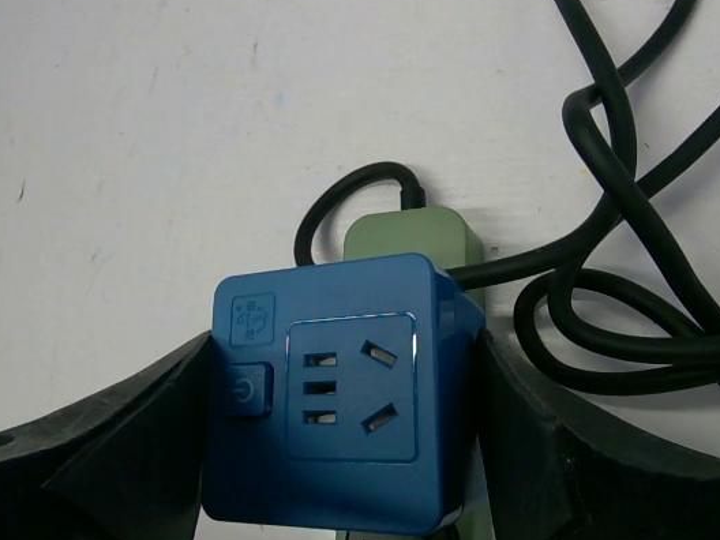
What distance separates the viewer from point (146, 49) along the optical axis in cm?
26.0

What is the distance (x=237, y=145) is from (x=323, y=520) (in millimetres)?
166

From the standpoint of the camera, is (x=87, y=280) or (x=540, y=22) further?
(x=87, y=280)

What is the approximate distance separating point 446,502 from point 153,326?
0.535ft

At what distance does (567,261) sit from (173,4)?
0.734 feet

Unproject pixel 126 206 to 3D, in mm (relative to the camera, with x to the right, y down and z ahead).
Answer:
(-106, -29, 244)

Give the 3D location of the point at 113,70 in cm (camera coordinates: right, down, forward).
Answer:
(-12.1, -9.8, 26.5)

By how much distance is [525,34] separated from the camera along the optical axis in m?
0.194

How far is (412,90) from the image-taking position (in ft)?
0.674

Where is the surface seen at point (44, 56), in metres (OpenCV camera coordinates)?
(-0.167, -0.113, 0.286)

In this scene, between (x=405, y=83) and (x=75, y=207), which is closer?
(x=405, y=83)

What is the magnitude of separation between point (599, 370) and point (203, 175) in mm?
173

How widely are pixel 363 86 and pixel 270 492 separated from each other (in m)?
0.158

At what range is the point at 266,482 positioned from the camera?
0.114 metres

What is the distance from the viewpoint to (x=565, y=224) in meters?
0.176

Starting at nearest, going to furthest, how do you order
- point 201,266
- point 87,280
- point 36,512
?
point 36,512, point 201,266, point 87,280

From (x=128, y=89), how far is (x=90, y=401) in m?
0.204

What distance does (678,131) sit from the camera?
0.555 feet

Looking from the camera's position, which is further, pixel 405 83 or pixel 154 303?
pixel 154 303

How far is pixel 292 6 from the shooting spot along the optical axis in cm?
23.4

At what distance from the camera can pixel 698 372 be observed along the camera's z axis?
138 millimetres

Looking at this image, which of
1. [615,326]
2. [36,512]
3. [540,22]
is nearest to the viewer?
[36,512]

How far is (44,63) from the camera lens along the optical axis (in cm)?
28.5
